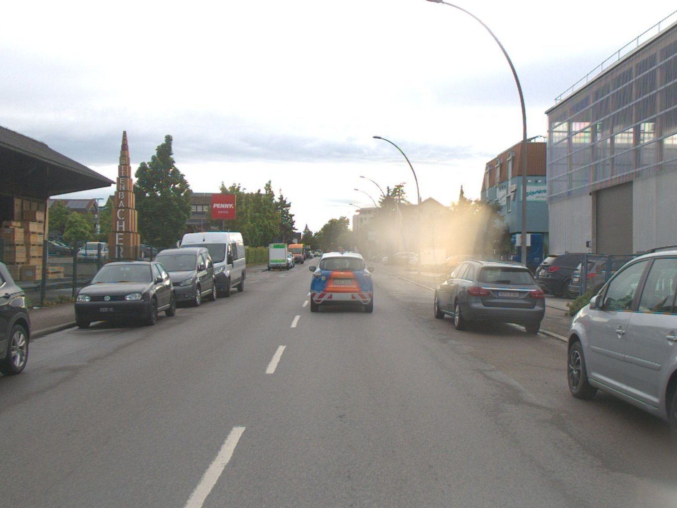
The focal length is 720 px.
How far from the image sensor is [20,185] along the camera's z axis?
127 ft

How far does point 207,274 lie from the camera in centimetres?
2412

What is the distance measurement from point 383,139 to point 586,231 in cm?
1644

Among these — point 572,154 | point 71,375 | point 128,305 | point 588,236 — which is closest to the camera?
point 71,375

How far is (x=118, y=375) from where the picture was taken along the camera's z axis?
9.44 m

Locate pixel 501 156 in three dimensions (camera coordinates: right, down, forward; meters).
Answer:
(16.57, -9.48, 73.48)

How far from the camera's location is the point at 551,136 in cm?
5531

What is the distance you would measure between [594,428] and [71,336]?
11.4 metres

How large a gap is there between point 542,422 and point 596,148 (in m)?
43.0

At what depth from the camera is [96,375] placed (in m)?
9.60

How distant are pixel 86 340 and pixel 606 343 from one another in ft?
33.6

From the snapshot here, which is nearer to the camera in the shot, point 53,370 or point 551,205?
point 53,370

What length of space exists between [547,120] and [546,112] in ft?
1.85

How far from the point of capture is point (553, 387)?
8632mm

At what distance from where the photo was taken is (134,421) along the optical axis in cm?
676

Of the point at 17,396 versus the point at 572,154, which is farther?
the point at 572,154

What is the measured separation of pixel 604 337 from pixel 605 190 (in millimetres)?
40255

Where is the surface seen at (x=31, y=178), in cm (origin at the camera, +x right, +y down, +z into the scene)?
(-1659, -389, 3950)

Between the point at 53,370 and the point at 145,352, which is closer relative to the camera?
the point at 53,370

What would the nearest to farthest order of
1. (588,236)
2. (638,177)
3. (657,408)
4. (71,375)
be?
1. (657,408)
2. (71,375)
3. (638,177)
4. (588,236)

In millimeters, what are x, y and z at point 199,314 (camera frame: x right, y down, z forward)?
(-3751, 1541, 19607)

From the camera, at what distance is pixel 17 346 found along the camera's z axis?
9914 mm

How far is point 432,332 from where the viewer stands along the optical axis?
47.2 ft
